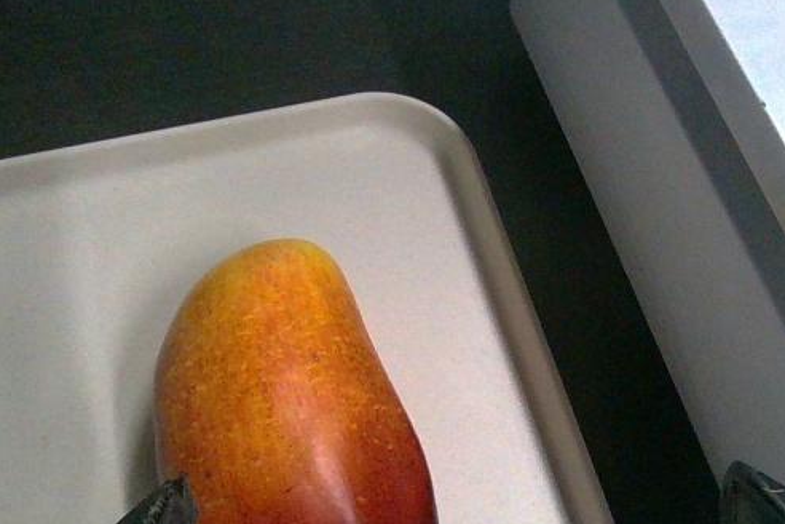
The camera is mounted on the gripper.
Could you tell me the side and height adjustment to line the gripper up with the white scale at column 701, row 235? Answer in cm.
6.5 to the right, 1.7 up
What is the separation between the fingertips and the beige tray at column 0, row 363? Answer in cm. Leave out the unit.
16.2
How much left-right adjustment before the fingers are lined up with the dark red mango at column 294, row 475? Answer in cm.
2.9 to the left
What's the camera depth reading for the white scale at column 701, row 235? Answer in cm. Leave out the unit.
15.4
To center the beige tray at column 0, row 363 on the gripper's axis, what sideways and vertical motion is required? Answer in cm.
12.9 to the left, 3.0 down
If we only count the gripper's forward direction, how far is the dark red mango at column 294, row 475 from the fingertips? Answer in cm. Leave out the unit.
2.3
